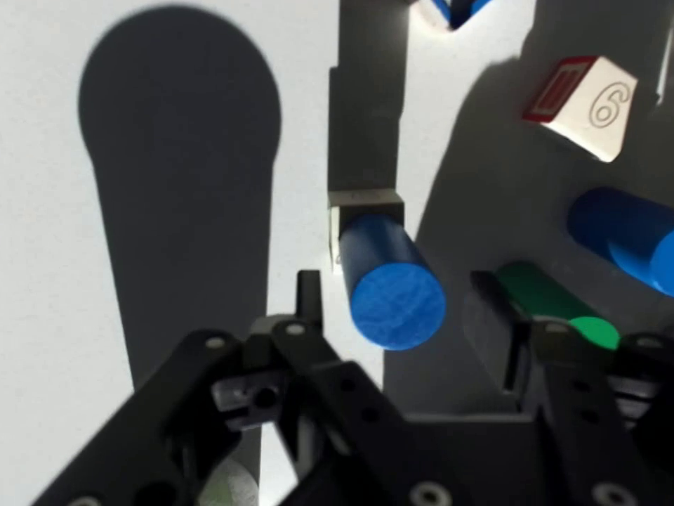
> distance camera the pale cube located at (x=366, y=199)
(Unit: centimetres) Reply in plain English.
About 21.5 centimetres from the camera.
> Estimate the real-world distance between the pale cube located at (x=366, y=199) and the green cylinder located at (x=548, y=299). (Unit: centimetres) Reply in plain English.
Around 8.5 centimetres.
> Please tell me the depth of the blue cylinder located at (x=398, y=302) as seen from the camera. (Unit: centimetres) Reply in plain English.
Maybe 16.7 centimetres.
> Tell me the distance between the camera and the green cylinder located at (x=548, y=299). (Unit: centimetres) Reply in plain English.
21.1 centimetres.
> From this vantage point, how far off is the red-and-white cube located at (x=590, y=105) (centimetres)? Reply in plain English.
Close to 19.5 centimetres.
